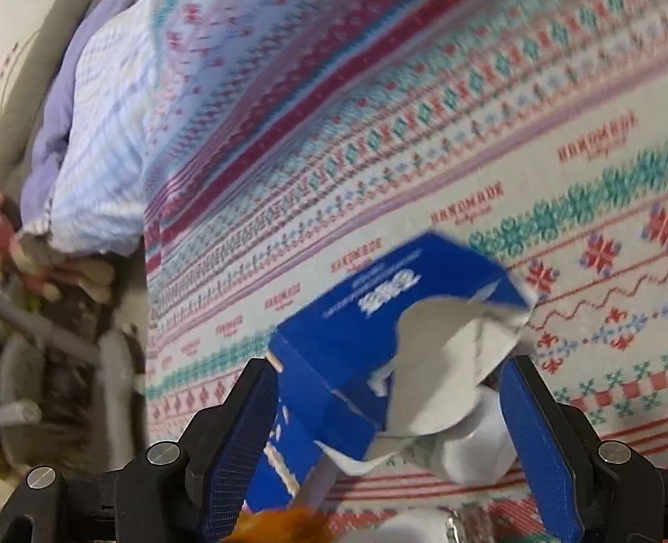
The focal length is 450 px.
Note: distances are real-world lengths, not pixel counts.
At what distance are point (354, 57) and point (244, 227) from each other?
0.157 metres

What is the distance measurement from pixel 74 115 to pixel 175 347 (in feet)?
3.984

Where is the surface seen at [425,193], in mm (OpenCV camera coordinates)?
(46, -40, 224)

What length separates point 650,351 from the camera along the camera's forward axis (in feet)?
0.424

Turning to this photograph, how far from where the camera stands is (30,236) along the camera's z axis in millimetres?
1285

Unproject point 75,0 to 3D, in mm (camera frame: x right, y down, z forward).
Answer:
(-1294, -1249, 1593)

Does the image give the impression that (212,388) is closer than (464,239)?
No

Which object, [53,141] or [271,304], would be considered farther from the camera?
[53,141]

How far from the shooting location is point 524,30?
0.195m

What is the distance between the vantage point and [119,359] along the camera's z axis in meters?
1.288

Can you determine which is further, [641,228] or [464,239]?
[464,239]

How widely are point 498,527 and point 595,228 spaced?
0.423 feet

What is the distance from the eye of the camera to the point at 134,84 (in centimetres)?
46.1

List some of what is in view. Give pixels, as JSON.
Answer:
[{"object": "torn blue box", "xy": [384, 339]}, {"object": "orange peel", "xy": [282, 531]}]

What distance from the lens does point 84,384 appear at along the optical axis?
1.645m

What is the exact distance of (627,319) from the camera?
0.139 metres

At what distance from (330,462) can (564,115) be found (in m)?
0.200

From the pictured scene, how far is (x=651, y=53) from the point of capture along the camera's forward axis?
142 mm
